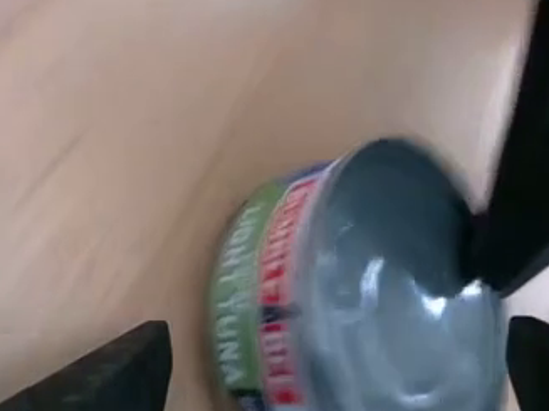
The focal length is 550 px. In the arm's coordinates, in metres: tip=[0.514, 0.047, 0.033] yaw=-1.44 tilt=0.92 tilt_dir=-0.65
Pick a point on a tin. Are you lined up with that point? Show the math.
Tin: pixel (356, 327)
Going straight down, the gripper lands at: (324, 354)
Error right in the image ≈ 0.011 m
Error up in the image ≈ 0.007 m
Image right, in the arm's axes = (cos(yaw), sin(yaw)) = (cos(-1.44), sin(-1.44)) = (0.130, -0.991)
Image up, in the arm's axes = (-sin(yaw), cos(yaw)) = (0.991, 0.130)
Move = error right * image right + error up * image up = 0.011 * (0.130, -0.991) + 0.007 * (0.991, 0.130) = (0.008, -0.010) m
Target = tip + move = (0.514, 0.047) + (0.008, -0.010) = (0.522, 0.037) m
Length of the move = sqrt(0.008^2 + (-0.010)^2) = 0.013 m
Lined up (within 0.02 m)? 0.013 < 0.02, so yes
